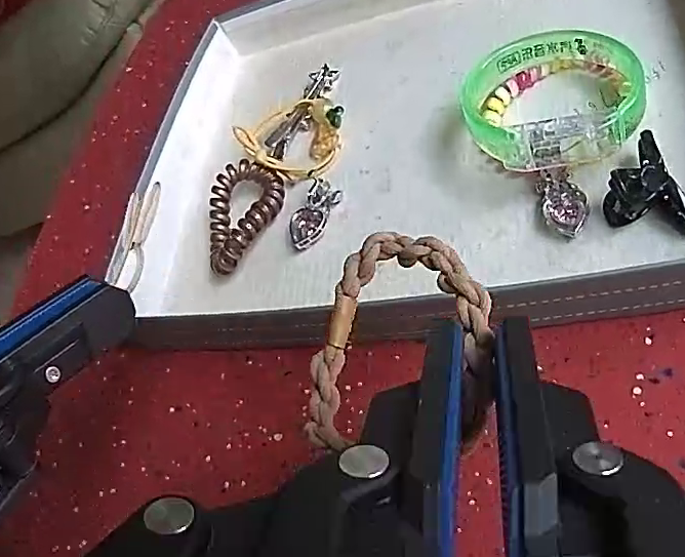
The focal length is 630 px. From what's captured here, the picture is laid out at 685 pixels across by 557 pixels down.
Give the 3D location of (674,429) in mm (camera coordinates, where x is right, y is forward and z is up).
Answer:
(101, 176, -51)

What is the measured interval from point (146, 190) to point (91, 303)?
13.8 cm

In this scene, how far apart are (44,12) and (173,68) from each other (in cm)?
64.2

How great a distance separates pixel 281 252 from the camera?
11.33 inches

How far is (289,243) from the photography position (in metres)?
0.29

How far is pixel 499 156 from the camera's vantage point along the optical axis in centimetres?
22.5

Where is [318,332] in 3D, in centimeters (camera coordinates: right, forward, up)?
(-1.0, 24.3, -2.1)

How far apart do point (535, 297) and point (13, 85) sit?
41.63 inches

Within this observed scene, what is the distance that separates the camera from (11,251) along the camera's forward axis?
144.6 cm

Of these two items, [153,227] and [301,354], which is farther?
[153,227]

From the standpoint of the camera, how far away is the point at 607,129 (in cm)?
20.1

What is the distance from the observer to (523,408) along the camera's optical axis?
84 millimetres

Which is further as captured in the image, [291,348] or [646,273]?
[291,348]

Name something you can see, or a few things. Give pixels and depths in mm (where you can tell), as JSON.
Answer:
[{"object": "bronze spiral hair tie", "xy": [244, 213]}, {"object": "braided tan cord bracelet", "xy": [388, 290]}, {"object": "stiff translucent green bangle", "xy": [552, 101]}, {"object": "shallow grey tray", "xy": [643, 296], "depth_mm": 185}]

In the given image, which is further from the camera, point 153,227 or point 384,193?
point 153,227

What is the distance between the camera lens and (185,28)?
0.47m

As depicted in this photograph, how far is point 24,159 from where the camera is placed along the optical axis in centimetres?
109.9

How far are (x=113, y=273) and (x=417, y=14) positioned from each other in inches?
8.39
